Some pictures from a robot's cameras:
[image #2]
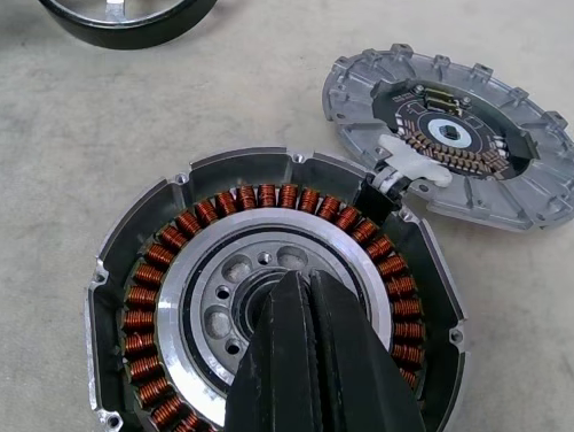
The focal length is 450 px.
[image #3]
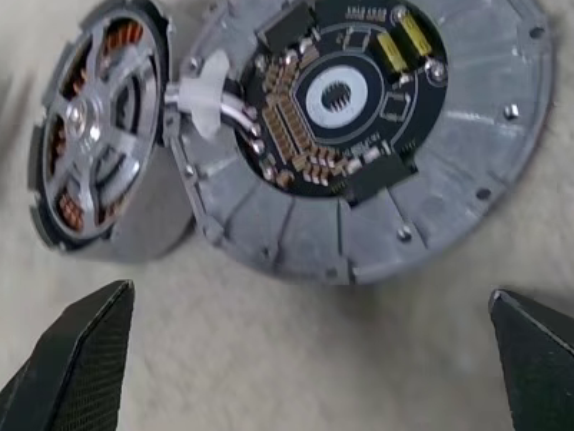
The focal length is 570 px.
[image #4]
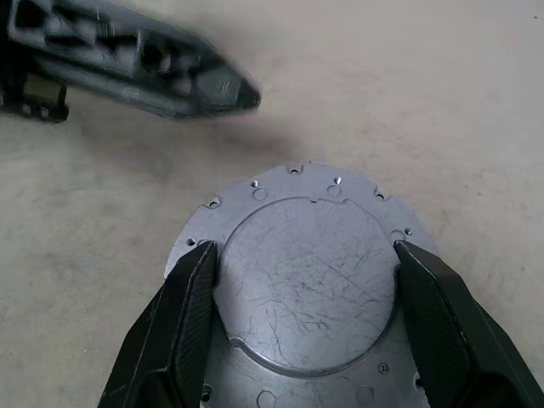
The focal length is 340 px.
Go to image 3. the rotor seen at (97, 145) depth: 17.3 centimetres
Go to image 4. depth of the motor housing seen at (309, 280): 9.5 centimetres
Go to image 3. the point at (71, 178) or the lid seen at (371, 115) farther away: the point at (71, 178)
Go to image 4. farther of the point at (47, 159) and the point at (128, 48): the point at (47, 159)
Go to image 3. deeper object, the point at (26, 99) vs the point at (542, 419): the point at (26, 99)
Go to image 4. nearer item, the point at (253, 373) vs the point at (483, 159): the point at (253, 373)
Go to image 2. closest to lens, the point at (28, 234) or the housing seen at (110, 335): the housing seen at (110, 335)
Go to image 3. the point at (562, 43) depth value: 11.3 centimetres
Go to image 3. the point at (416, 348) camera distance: 12.1 centimetres
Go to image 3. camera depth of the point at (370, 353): 12.7 centimetres
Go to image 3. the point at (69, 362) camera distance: 7.3 centimetres
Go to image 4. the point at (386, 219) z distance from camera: 10.9 centimetres
